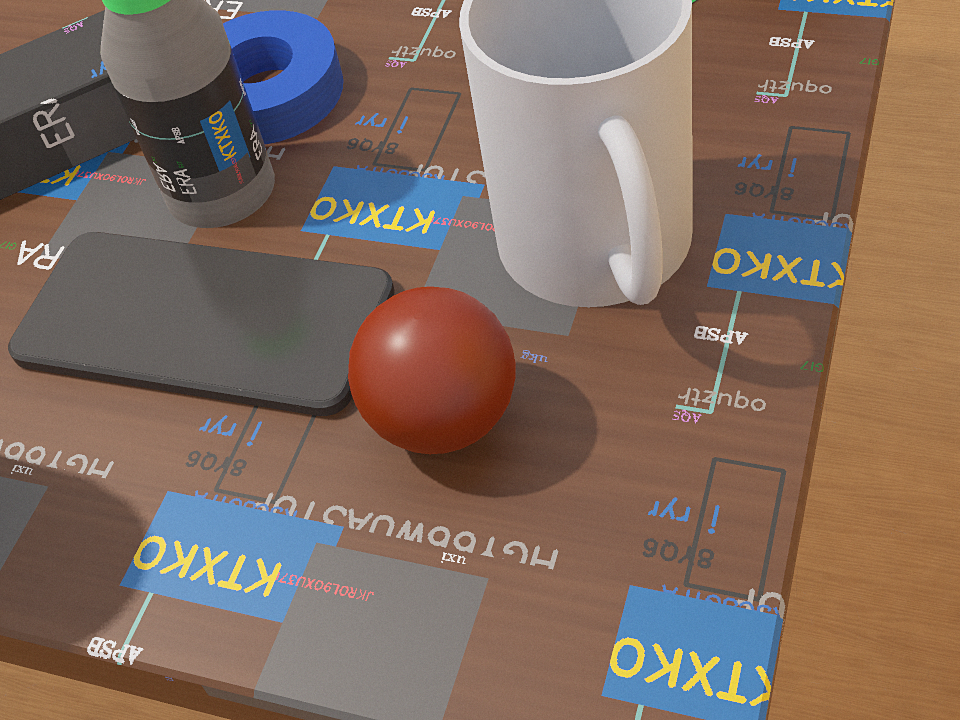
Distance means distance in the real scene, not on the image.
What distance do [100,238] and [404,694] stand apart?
24.1 centimetres

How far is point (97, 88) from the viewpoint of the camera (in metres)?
0.56

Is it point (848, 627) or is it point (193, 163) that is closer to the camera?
point (193, 163)

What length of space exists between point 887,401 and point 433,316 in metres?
1.15

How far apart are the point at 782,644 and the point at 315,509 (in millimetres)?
957

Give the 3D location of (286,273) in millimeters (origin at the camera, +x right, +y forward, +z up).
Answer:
(-75, 509, 34)

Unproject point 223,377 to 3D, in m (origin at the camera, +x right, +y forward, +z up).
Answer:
(-0.094, 0.481, -0.006)

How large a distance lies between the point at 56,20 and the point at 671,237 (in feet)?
1.15

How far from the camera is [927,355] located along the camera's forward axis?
1.50 metres

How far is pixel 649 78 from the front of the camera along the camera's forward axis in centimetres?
41.4

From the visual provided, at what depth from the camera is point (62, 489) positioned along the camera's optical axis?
1.538ft

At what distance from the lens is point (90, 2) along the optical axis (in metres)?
0.66

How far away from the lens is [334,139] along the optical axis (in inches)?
22.33

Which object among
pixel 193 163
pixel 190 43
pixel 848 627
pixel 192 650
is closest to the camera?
pixel 192 650

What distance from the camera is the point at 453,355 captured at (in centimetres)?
41.8

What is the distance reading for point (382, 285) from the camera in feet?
1.64

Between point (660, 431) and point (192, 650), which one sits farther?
point (660, 431)
